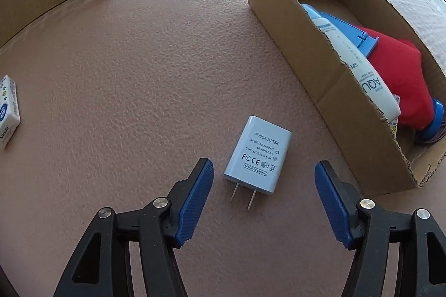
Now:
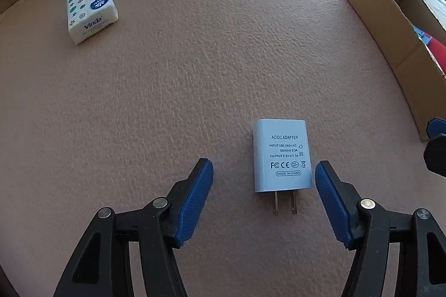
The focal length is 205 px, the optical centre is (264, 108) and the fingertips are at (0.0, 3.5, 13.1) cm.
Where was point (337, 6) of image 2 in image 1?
[234, 26]
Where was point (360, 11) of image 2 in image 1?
[267, 25]
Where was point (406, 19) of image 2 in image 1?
[320, 30]
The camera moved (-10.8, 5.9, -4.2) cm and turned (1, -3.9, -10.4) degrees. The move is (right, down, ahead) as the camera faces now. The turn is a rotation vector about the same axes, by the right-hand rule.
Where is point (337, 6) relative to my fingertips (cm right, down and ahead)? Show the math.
Same point in image 1: (234, 26)
Lens distortion: too large to triangulate
Depth by eye ~ 25.6 cm
Right of the camera ~ 10.7 cm
Down from the camera ~ -14.9 cm
From the fingertips = (right, down, depth) - fingertips = (10.7, -14.9, 25.6) - (0.0, 3.5, 13.1) = (10.7, -18.4, 12.5) cm
Would the fingertips close on that exact spot? no
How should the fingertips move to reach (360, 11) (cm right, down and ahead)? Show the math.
Same point in image 1: (267, 25)
Lens distortion: too large to triangulate
Depth by eye ~ 25.4 cm
Right of the camera ~ 14.2 cm
Down from the camera ~ -14.3 cm
From the fingertips = (right, down, depth) - fingertips = (14.2, -14.3, 25.4) - (0.0, 3.5, 13.1) = (14.2, -17.8, 12.3) cm
Would the fingertips close on that exact spot? no
